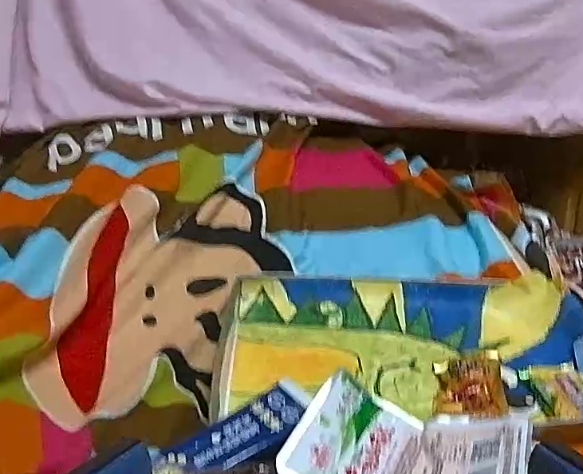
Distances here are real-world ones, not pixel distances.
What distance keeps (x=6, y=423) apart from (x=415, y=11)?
723 mm

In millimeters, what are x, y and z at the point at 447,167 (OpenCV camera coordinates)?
(240, -110, 893)

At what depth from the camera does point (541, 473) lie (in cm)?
11.5

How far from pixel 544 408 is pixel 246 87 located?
1.926 ft

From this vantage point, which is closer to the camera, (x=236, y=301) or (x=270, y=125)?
(x=236, y=301)

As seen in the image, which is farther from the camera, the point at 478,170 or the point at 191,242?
the point at 478,170

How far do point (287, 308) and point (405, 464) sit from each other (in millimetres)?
276

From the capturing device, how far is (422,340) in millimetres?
561

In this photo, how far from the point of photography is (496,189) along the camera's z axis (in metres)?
0.83

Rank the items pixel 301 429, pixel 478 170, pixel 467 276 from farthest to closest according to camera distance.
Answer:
pixel 478 170
pixel 467 276
pixel 301 429

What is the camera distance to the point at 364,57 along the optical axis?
82.1cm

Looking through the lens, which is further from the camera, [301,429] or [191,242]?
[191,242]

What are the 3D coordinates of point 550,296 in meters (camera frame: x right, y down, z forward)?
(0.278, 0.060, 0.593)

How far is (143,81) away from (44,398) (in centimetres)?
52.5

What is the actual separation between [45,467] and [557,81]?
819mm

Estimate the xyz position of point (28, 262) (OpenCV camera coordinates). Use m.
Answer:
(-0.249, 0.019, 0.522)

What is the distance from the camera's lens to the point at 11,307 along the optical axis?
0.47 m

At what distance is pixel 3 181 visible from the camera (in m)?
0.67

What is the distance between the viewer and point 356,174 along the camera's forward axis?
2.510ft

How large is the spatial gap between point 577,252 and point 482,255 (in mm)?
141

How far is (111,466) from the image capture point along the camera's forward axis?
112 mm

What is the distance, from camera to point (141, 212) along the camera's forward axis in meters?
0.63

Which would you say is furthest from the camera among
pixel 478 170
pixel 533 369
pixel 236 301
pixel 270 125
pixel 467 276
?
pixel 478 170
